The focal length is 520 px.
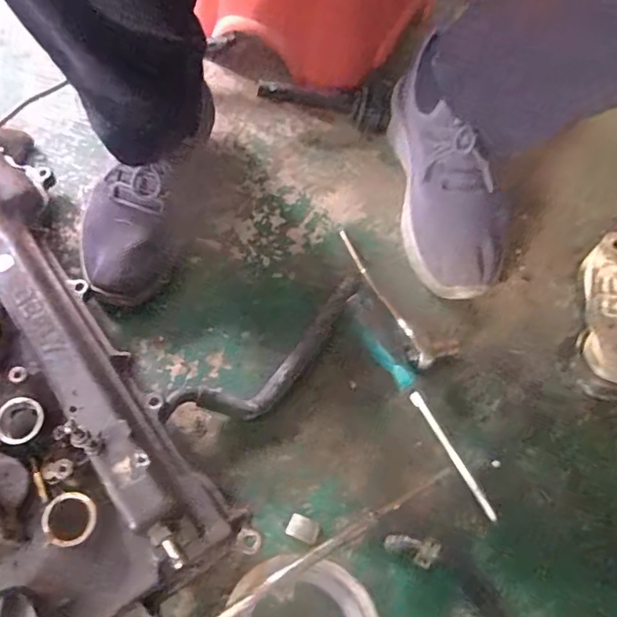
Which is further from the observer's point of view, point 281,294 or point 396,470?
point 281,294

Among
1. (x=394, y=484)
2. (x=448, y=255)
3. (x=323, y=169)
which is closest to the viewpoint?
(x=394, y=484)

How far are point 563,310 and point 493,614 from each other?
0.297m

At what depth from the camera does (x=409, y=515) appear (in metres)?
0.452

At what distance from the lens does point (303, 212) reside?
0.581 meters

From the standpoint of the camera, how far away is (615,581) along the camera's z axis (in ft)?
1.474

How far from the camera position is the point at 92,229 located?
49.6 cm

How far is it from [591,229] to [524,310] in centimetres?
12.1

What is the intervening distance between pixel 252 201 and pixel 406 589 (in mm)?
412

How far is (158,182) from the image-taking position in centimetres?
48.6

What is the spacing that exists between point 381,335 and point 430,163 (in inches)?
6.65

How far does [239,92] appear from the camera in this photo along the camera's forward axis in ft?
2.099

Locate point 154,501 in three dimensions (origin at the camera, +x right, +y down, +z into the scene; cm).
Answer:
(-10.3, 12.8, 32.2)

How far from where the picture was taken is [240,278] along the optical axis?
541 mm

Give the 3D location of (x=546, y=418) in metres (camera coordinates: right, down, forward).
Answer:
(0.213, 0.105, 0.503)

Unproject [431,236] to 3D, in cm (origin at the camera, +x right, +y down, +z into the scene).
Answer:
(11.2, -6.4, 53.5)

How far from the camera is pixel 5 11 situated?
28.56 inches

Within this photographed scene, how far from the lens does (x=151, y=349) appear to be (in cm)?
49.0

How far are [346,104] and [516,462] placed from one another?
426 millimetres

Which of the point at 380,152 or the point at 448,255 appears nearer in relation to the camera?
the point at 448,255

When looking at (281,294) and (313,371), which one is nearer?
(313,371)

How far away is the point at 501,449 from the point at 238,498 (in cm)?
24.0

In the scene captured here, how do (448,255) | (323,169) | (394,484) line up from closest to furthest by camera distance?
1. (394,484)
2. (448,255)
3. (323,169)
